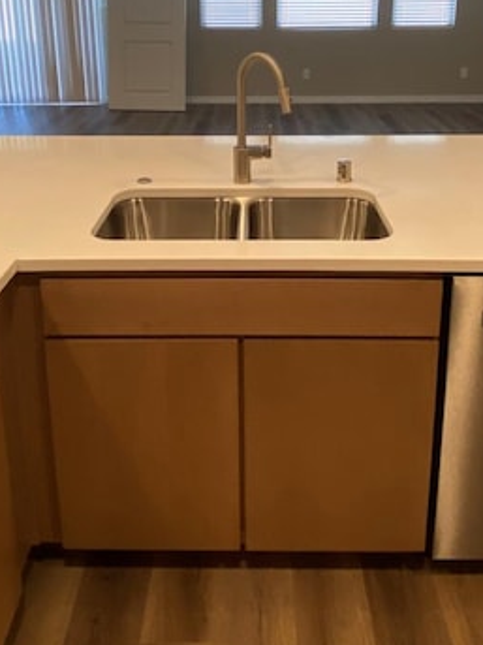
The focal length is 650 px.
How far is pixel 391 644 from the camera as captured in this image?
5.51 ft

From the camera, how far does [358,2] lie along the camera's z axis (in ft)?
20.5

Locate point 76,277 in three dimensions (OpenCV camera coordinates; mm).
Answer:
(-342, -108, 1370)

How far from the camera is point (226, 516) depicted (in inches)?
66.6

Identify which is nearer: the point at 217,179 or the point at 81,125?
the point at 217,179

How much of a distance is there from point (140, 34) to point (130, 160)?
494 cm

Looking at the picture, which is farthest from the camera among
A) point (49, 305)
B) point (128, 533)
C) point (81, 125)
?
point (81, 125)

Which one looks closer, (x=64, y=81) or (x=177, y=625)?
(x=177, y=625)

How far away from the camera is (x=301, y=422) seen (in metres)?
1.55

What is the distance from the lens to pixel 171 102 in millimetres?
6439

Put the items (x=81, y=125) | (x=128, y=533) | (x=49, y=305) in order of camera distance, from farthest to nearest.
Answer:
(x=81, y=125) > (x=128, y=533) > (x=49, y=305)

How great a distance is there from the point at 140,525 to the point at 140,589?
0.19 metres

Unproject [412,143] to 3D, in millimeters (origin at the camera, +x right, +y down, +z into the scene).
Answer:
(555, -582, 2008)

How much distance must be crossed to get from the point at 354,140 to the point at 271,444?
0.99 metres

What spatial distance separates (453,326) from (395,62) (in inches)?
236

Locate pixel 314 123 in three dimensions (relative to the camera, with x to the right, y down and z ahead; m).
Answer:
(0.71, -1.92, 5.91)

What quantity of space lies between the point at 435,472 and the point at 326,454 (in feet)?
0.85

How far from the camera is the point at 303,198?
67.4 inches

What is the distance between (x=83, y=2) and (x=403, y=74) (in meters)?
3.54

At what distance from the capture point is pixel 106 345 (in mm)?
1448

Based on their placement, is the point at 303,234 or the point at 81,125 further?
the point at 81,125

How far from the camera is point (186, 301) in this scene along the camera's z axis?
1396 mm

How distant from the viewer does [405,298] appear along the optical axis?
1.38 m
